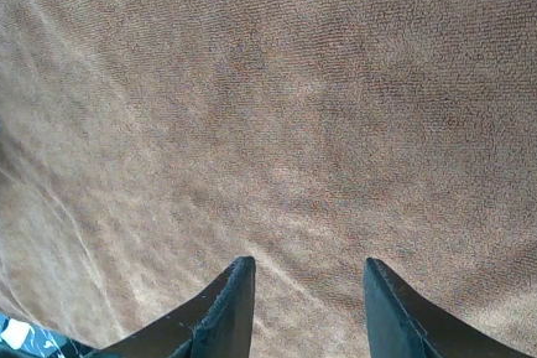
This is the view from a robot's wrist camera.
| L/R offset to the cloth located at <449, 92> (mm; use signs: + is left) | -47 |
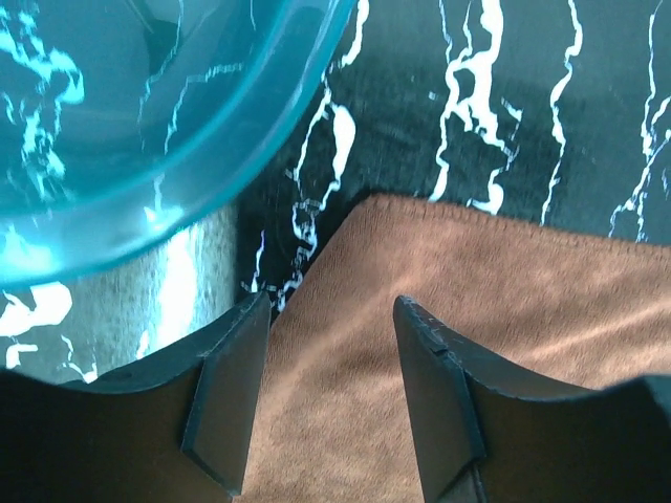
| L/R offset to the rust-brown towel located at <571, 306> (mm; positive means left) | -109 |
